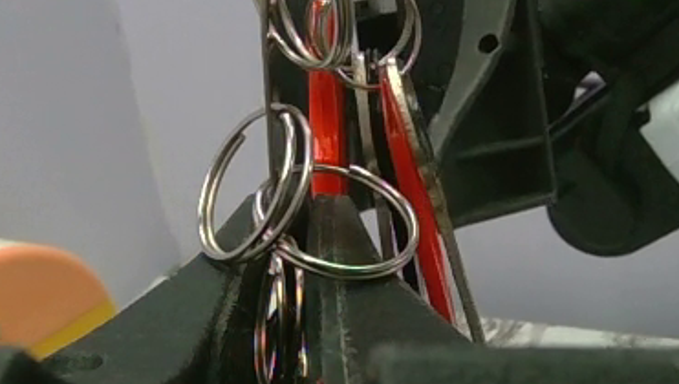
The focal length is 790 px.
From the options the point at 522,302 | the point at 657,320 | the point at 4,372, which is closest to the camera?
the point at 4,372

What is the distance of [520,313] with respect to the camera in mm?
862

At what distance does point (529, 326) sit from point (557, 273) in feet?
0.200

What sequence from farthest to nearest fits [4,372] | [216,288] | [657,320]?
1. [657,320]
2. [216,288]
3. [4,372]

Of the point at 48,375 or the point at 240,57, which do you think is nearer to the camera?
the point at 48,375

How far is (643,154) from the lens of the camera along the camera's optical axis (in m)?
0.370

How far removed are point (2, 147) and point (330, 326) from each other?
0.789m

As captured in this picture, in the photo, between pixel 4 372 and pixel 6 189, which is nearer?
pixel 4 372

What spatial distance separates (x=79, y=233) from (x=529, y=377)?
36.23 inches

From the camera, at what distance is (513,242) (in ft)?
2.730

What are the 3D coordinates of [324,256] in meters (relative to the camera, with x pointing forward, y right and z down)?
(0.107, -0.002, 0.008)

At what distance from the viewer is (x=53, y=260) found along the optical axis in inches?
23.12

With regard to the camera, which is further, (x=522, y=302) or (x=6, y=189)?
(x=522, y=302)

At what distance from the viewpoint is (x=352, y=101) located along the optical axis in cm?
12.0

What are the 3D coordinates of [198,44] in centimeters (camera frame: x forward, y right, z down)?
(90.5, -16.3, -17.1)

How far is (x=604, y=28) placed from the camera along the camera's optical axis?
0.352 meters

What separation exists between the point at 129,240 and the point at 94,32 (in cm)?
25.8

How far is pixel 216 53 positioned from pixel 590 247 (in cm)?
60.0

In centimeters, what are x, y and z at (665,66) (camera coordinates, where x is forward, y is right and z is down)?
(35.7, 14.8, -5.7)

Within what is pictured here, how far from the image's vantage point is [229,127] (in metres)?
0.935

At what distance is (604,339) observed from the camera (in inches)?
31.08

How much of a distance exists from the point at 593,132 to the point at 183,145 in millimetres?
683

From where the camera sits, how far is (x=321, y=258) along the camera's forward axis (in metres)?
0.107
